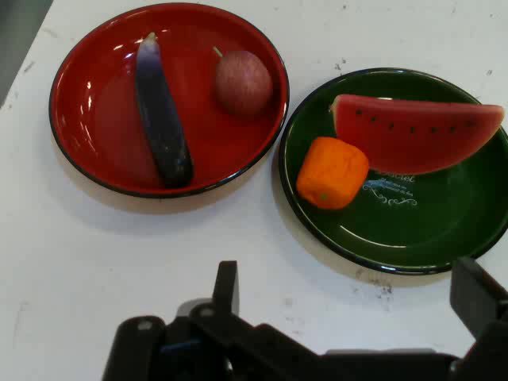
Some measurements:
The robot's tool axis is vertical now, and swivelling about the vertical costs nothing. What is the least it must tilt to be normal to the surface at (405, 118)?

61 deg

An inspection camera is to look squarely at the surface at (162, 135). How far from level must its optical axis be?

84 deg

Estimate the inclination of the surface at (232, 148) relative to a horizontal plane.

2 deg

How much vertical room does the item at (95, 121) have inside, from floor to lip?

3.6 centimeters

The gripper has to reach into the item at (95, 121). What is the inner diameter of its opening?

23.1 centimeters

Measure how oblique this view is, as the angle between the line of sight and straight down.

27 deg

